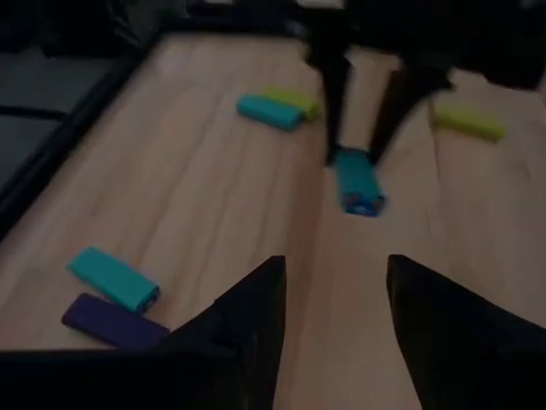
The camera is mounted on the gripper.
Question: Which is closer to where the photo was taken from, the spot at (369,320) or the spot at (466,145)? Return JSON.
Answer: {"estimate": "spot at (369,320)"}

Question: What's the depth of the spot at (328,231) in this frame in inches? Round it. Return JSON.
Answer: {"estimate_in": 13}

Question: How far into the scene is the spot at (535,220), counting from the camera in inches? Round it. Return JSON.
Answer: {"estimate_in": 12}

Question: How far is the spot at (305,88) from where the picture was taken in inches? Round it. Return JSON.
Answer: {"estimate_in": 18}

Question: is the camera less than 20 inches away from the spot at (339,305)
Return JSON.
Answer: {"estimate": true}

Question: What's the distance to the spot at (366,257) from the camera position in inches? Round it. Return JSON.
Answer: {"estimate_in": 12}

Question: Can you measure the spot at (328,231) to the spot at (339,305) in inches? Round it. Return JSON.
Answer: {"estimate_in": 3}

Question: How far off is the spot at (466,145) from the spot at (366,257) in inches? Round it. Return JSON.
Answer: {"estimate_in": 7}

